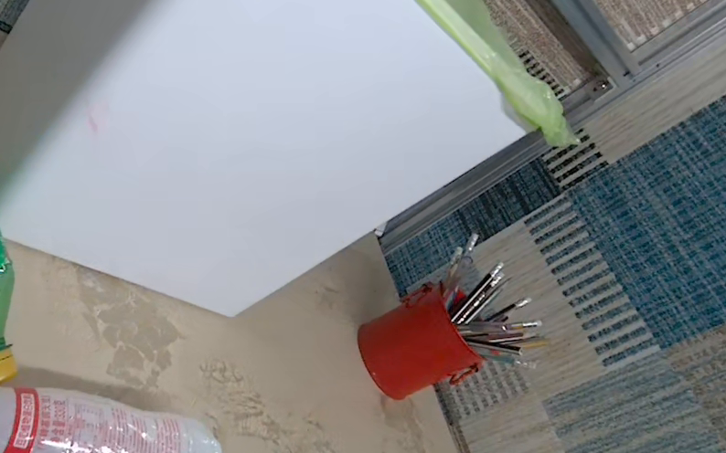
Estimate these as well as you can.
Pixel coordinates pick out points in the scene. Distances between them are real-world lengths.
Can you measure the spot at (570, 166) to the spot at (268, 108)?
around 63.9 centimeters
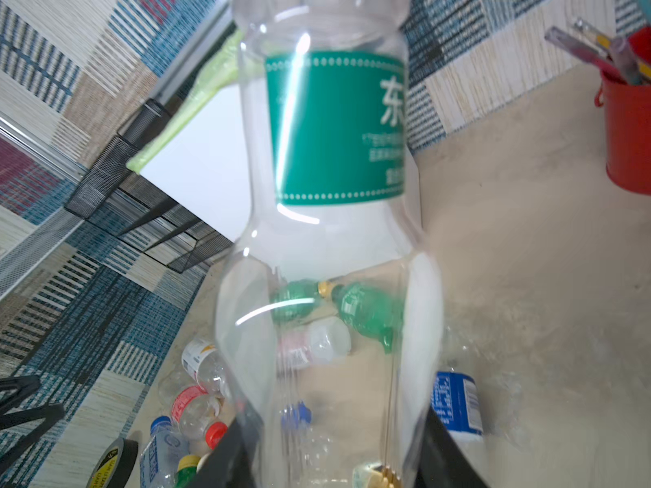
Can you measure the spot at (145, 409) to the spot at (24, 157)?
around 65.8 centimeters
